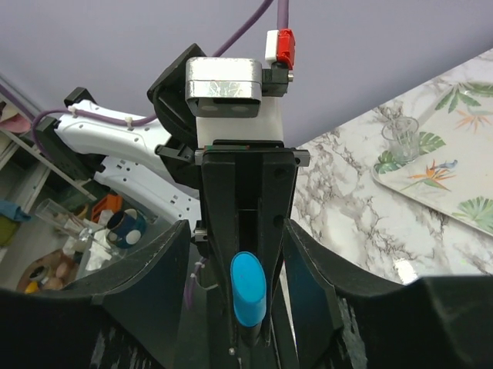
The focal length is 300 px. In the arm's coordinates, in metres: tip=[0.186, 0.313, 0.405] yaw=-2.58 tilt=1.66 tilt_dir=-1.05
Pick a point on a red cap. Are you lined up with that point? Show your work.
Red cap: pixel (286, 42)
Where the gripper would land if it went straight down: below the image
Error right in the image ≈ 0.052 m
Error up in the image ≈ 0.086 m
Image right, in the arm's axes = (cos(yaw), sin(yaw)) = (cos(-2.58), sin(-2.58)) = (-0.846, -0.533)
Image up, in the arm's axes = (-sin(yaw), cos(yaw)) = (0.533, -0.846)
Move = error right · image right + error up · image up = 0.052 · (-0.846, -0.533) + 0.086 · (0.533, -0.846) = (0.002, -0.100) m
New position = tip + move = (0.186, 0.313) + (0.002, -0.100) = (0.188, 0.213) m
Distance to move = √(0.002² + (-0.100)²) = 0.100 m
Lined up (within 0.02 m)? 0.100 ≥ 0.02, so no
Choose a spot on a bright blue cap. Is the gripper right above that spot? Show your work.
Bright blue cap: pixel (249, 284)
Where the gripper would land if it went straight down: below the image
Error right in the image ≈ 0.003 m
Error up in the image ≈ -0.028 m, ignoring height (the point only appears above the landing spot because of the viewpoint)
Image right, in the arm's axes = (cos(yaw), sin(yaw)) = (cos(-2.58), sin(-2.58)) = (-0.846, -0.533)
Image up, in the arm's axes = (-sin(yaw), cos(yaw)) = (0.533, -0.846)
Move = error right · image right + error up · image up = 0.003 · (-0.846, -0.533) + (-0.028) · (0.533, -0.846) = (-0.017, 0.022) m
New position = tip + move = (0.186, 0.313) + (-0.017, 0.022) = (0.169, 0.335) m
Distance to move = √((-0.017)² + 0.022²) = 0.028 m
Lined up (within 0.02 m)? 0.028 ≥ 0.02, so no
